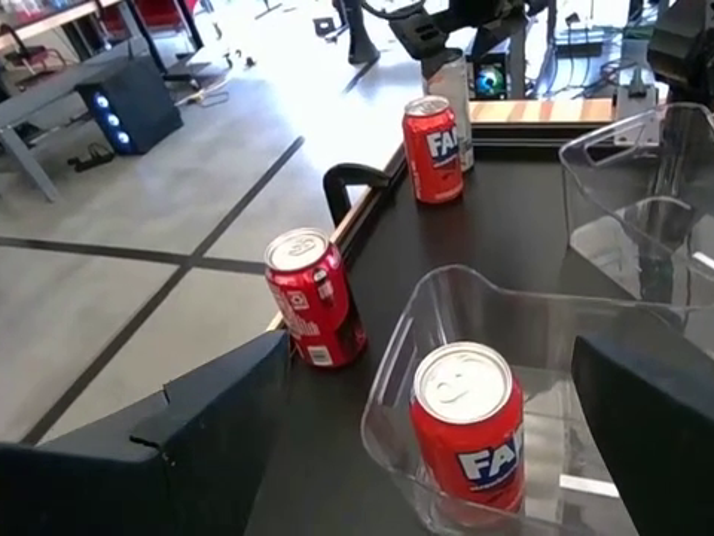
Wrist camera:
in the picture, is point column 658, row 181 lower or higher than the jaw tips Higher
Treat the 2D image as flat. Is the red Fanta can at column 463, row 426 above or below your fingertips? Below
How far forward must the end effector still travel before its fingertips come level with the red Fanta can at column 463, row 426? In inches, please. About 4.3in
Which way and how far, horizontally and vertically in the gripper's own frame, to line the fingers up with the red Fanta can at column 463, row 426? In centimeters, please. 2.7cm to the right, 10.4cm down
